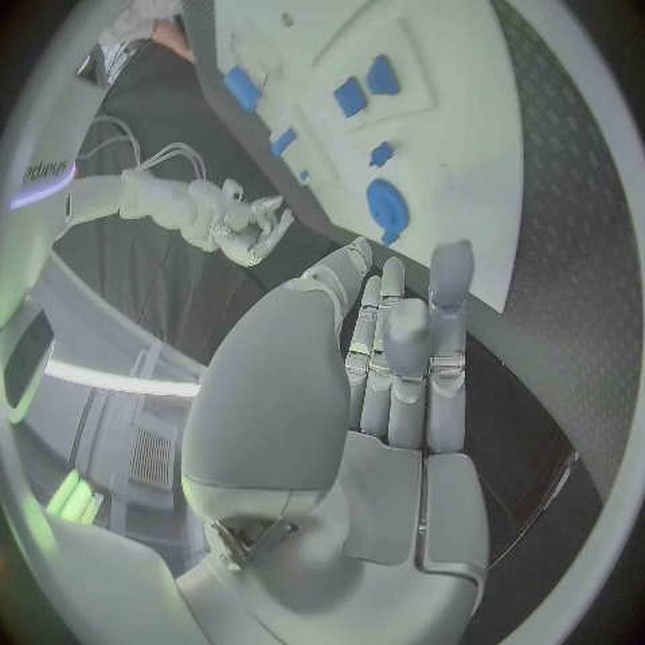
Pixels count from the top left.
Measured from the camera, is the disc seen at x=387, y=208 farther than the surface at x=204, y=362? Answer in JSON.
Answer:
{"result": false}
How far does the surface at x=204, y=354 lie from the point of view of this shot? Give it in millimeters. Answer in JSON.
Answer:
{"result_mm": 1201}
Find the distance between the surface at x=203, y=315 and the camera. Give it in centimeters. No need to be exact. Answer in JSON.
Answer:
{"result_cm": 112}
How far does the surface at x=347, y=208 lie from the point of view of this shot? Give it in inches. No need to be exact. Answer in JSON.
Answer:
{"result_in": 11}
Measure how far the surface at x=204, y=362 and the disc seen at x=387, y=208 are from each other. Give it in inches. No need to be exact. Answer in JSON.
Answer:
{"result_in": 58}
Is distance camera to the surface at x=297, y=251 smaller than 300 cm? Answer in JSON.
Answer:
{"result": true}
